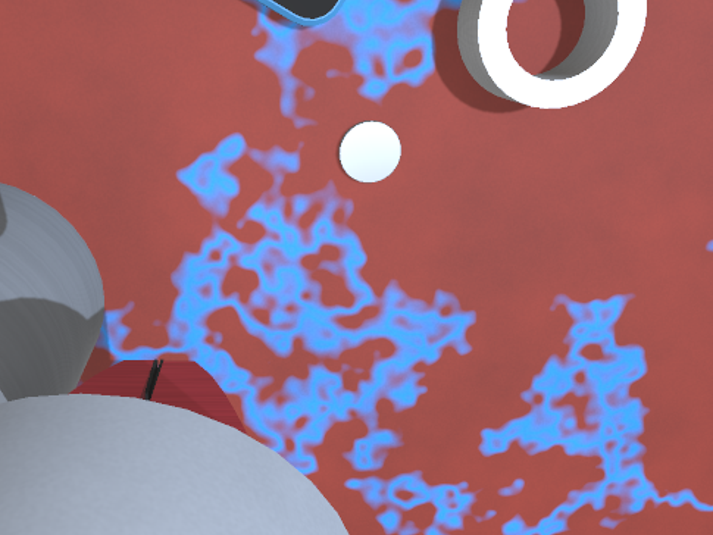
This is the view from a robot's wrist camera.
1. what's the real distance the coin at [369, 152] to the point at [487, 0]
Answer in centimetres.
5.5 centimetres
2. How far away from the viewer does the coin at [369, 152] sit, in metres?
0.214 metres
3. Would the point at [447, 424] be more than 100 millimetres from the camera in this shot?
Yes
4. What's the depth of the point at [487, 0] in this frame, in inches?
7.4 inches
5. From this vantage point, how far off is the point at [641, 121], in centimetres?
22.9 centimetres
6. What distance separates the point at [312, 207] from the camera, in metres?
0.220 metres
